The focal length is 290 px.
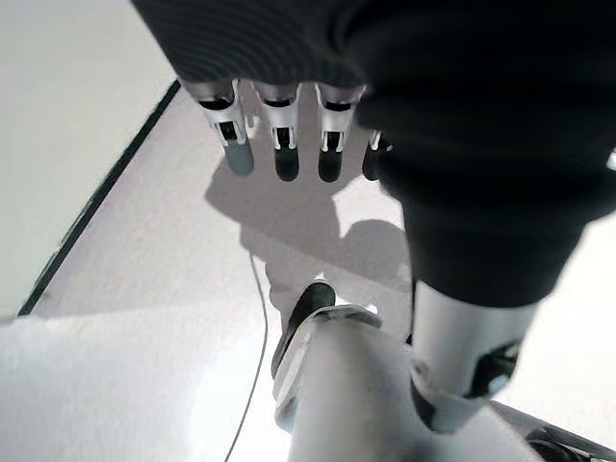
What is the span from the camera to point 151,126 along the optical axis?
57.1 centimetres

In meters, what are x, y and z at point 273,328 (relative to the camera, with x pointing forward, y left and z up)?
(0.574, 0.056, -0.144)

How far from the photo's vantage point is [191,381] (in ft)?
1.750

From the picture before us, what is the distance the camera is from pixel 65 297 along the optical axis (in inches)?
20.19

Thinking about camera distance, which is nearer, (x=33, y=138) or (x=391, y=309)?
(x=33, y=138)

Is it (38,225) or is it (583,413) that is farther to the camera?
(583,413)

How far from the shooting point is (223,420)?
1.761ft

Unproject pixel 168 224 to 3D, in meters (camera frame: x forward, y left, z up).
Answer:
(0.558, 0.253, 0.058)

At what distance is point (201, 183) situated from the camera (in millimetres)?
575

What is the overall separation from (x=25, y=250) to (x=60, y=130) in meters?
0.192

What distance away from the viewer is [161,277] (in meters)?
0.545

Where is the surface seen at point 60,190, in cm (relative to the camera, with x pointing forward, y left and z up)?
(44.7, 36.6, 9.8)

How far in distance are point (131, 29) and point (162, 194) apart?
0.251 metres

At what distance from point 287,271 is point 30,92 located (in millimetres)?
434

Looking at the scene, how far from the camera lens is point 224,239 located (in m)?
0.573

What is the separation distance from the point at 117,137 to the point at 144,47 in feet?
0.478

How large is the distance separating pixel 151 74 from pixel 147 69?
14 millimetres

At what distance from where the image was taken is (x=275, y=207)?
23.45 inches

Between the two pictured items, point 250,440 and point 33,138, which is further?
point 250,440

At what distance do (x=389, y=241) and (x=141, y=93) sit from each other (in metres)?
0.535

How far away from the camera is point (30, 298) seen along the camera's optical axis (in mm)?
501
